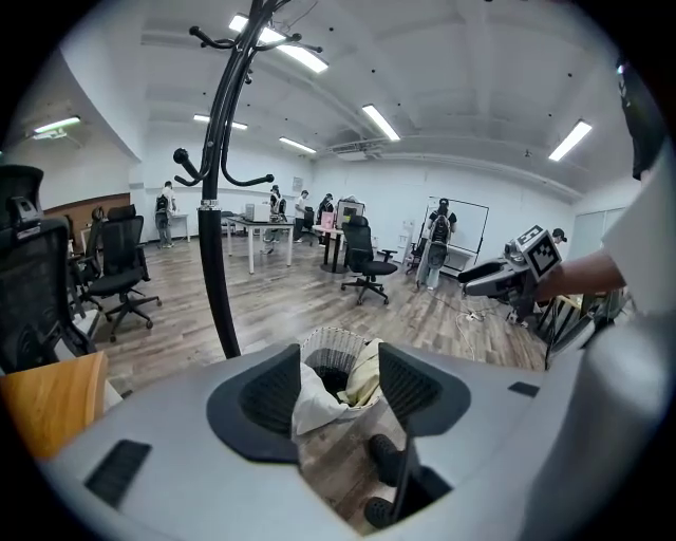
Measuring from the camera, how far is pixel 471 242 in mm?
2505

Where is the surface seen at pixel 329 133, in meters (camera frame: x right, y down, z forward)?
(-0.259, -3.947, 3.715)

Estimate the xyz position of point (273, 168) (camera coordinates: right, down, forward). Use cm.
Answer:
(-216.1, -341.7, 453.5)

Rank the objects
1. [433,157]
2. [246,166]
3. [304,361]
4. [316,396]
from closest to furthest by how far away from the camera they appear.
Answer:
[316,396]
[304,361]
[433,157]
[246,166]

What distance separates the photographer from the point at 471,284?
0.241m

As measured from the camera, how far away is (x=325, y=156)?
5.208 meters

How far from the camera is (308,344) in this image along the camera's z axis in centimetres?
74.4

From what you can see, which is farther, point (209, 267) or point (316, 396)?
point (316, 396)

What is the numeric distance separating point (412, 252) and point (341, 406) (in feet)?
12.136

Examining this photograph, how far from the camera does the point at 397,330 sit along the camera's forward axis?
149.2cm

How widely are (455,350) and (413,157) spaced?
159.46 inches

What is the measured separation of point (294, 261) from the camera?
2.998 m

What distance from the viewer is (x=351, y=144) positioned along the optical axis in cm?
356.9

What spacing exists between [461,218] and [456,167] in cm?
159.3

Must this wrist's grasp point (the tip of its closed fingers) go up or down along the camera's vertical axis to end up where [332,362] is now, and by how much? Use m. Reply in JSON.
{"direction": "down", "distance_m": 0.489}

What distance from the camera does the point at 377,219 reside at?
14.425ft

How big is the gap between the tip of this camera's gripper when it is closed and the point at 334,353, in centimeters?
84.3

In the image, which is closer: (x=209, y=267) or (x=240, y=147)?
(x=209, y=267)

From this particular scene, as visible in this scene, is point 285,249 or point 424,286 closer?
point 424,286

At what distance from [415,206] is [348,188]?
2.297m

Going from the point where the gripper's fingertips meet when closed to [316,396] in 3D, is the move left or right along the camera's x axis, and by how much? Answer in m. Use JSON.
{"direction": "left", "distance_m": 0.081}

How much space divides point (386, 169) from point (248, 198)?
4279 millimetres

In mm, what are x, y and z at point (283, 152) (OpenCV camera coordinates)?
(-1854, -4041, 4524)

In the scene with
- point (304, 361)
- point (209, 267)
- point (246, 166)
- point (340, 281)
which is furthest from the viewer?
point (246, 166)

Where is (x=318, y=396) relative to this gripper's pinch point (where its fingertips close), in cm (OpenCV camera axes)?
(-7.4, 37.3, 34.4)

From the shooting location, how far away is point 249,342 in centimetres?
107.4

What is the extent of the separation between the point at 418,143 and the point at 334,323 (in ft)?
15.052
